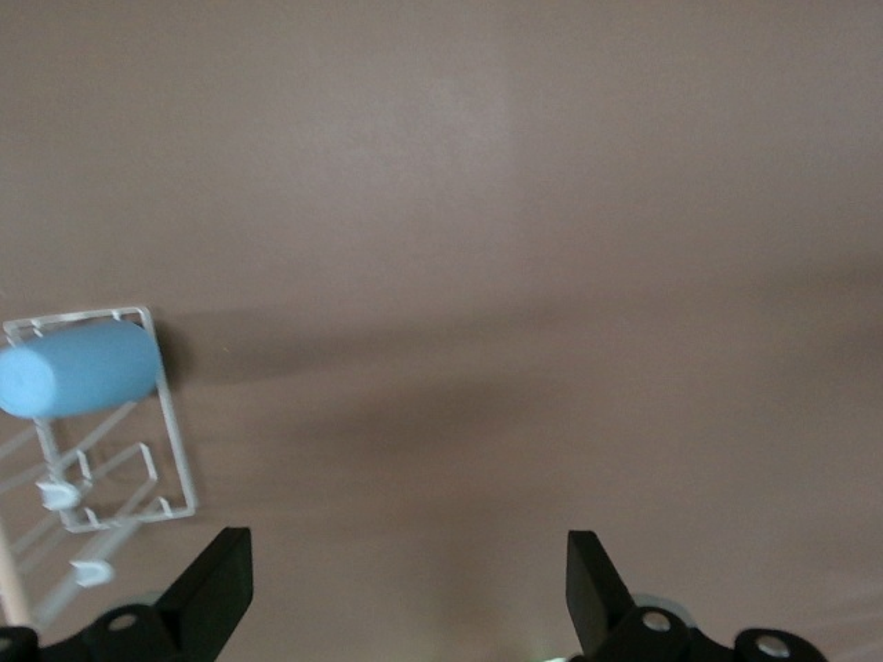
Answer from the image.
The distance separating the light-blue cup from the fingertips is three hundred sixty-nine millimetres.
